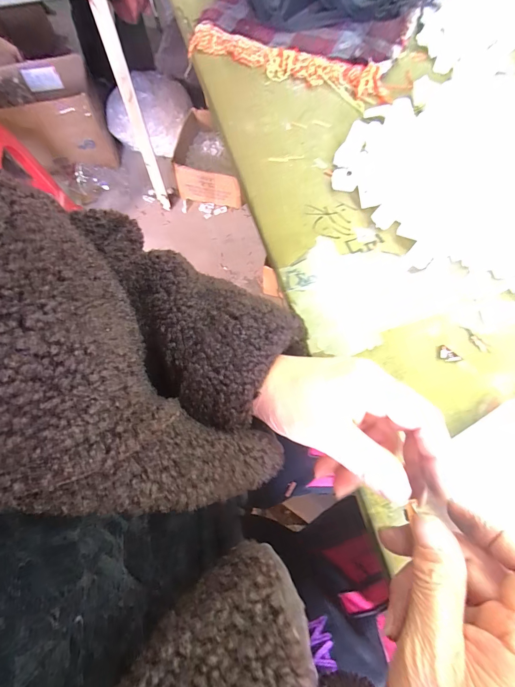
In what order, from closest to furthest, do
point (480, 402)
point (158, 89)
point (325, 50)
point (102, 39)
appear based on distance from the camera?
point (480, 402) < point (325, 50) < point (102, 39) < point (158, 89)

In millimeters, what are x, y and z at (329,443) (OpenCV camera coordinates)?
(41, 58, 178)

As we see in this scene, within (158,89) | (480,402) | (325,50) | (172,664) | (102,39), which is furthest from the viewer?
(158,89)

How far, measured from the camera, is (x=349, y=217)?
0.335 metres

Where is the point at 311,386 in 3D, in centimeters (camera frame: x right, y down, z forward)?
(3.2, 2.6, 18.3)

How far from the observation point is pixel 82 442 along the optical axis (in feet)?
0.382

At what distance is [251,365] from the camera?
0.595 ft

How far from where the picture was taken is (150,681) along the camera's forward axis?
102 millimetres

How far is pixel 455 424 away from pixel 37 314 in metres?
0.297

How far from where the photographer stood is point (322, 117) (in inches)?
15.50

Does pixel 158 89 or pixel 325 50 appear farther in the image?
pixel 158 89

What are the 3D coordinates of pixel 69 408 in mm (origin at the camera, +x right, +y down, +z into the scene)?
(-69, 24, 113)

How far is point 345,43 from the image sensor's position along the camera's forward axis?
412mm

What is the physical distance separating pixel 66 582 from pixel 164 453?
2.40 inches

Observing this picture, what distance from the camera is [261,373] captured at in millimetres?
185

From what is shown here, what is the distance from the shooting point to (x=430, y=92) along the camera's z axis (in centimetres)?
37.3

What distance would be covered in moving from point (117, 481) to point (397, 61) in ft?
1.948

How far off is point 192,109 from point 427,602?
5.191 feet

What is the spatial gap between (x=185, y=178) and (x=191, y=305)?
121.8cm

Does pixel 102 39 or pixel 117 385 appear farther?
pixel 102 39

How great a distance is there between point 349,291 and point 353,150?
176 mm

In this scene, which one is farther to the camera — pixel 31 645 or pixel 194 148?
pixel 194 148

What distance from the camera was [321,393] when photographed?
0.179 meters
